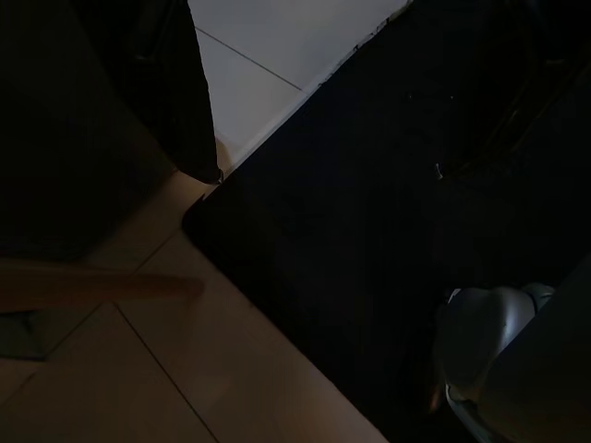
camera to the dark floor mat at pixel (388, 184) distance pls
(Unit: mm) Somewhere near 682 mm.
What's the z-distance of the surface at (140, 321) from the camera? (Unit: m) The surface at (140, 321) sits about 0.677 m away.
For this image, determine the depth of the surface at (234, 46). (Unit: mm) Close to 936 mm.
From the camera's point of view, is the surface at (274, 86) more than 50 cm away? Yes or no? yes
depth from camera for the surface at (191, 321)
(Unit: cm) It's 65.1 cm away.
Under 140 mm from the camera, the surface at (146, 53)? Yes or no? yes
